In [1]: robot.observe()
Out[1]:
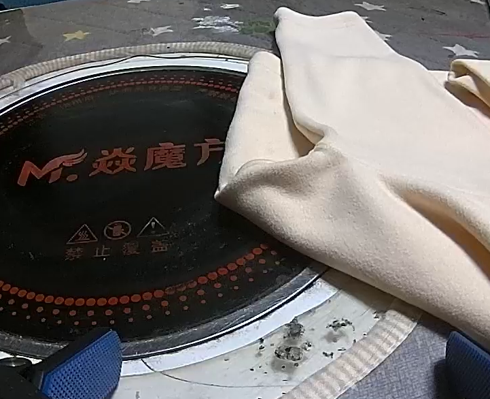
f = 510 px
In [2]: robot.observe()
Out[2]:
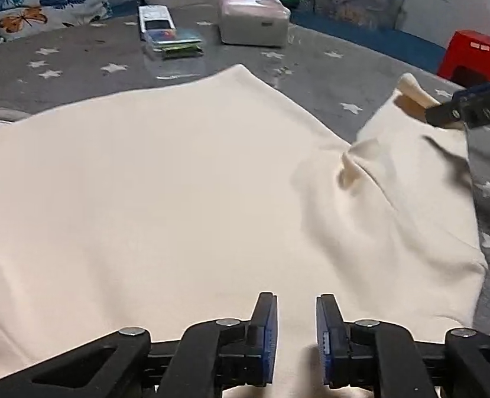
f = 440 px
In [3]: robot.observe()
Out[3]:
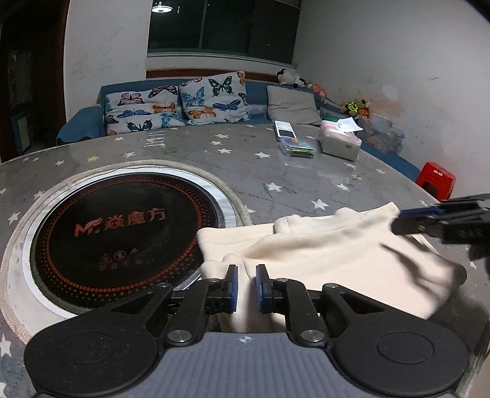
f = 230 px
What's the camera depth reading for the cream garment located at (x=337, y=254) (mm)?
Around 196 millimetres

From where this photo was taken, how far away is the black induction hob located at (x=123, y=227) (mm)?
Around 223 millimetres

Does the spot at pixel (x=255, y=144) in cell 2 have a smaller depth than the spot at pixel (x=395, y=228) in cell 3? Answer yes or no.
No

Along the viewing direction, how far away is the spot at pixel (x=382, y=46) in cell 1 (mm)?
Around 349 millimetres

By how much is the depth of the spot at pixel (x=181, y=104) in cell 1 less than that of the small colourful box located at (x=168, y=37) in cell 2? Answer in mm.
197 millimetres

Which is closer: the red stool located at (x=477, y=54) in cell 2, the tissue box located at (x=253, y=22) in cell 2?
The tissue box

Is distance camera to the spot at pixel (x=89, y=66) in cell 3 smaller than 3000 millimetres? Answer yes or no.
Yes

